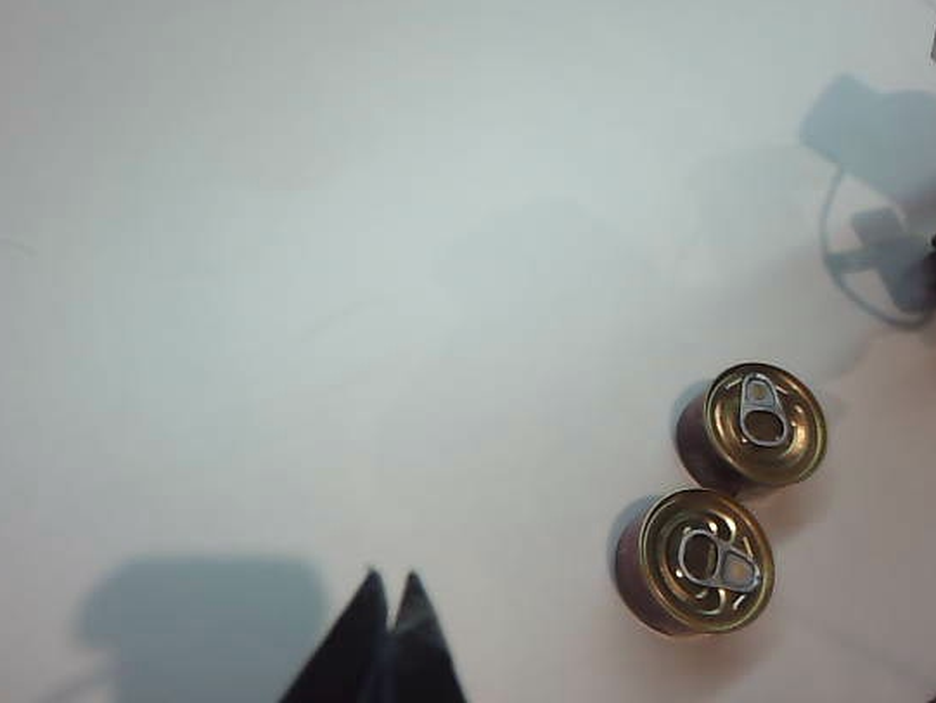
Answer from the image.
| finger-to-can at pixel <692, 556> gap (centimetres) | 24.2 |
